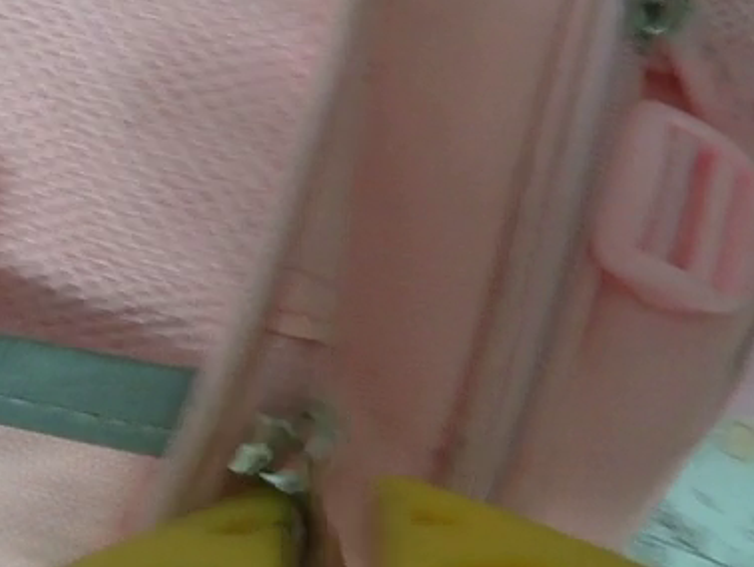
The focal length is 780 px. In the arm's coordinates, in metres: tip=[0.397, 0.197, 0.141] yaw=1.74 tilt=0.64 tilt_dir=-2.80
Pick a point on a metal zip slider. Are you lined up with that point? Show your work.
Metal zip slider: pixel (286, 450)
Spot straight below the gripper: (330, 516)
Offset right in the picture ≈ -0.003 m
Offset up in the picture ≈ 0.010 m
Picture right, in the arm's axes = (cos(yaw), sin(yaw)) = (cos(1.74), sin(1.74)) = (-0.168, 0.986)
Picture up, in the arm's axes = (-sin(yaw), cos(yaw)) = (-0.986, -0.168)
Move = offset right * picture right + offset up * picture up = -0.003 * (-0.168, 0.986) + 0.010 * (-0.986, -0.168) = (-0.009, -0.005) m
Goal = tip + move = (0.397, 0.197) + (-0.009, -0.005) = (0.388, 0.192) m
Distance to move = sqrt((-0.009)^2 + (-0.005)^2) = 0.010 m
Lined up (within 0.02 m)? 0.010 < 0.02, so yes
